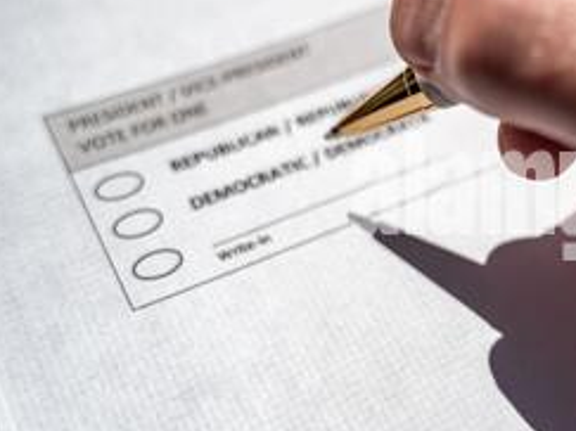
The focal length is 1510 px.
- Depth of the gold pen nib from the viewer (millimeters)?
- Looks like 291 millimetres.
- Planning a pinch grasp on the gold pen nib: how wide is it (millimeters)?
- 7 millimetres
